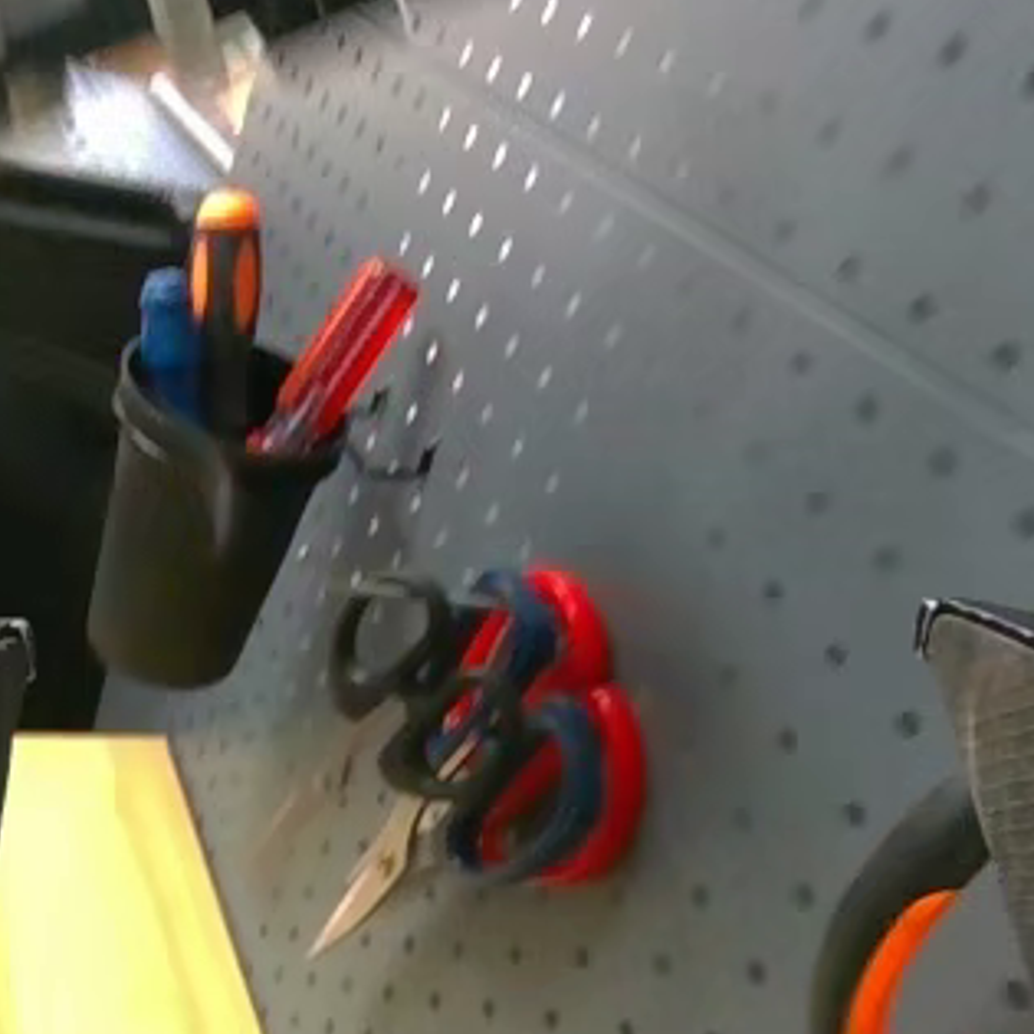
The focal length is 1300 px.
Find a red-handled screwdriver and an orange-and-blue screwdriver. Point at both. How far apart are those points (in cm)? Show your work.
Red-handled screwdriver: pixel (339, 362), depth ≈ 41.9 cm
Orange-and-blue screwdriver: pixel (221, 264), depth ≈ 43.3 cm
Offset across the image ≈ 5.3 cm
Depth offset = 43.3 − 41.9 = 1.4 cm
Total distance = √(offset across the image² + depth offset²) = √(5.3² + 1.4²) = 5.5 cm
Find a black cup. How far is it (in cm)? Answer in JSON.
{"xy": [192, 546], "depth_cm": 44.3}
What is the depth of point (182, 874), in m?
0.62
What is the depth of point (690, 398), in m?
0.33
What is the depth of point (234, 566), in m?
0.46
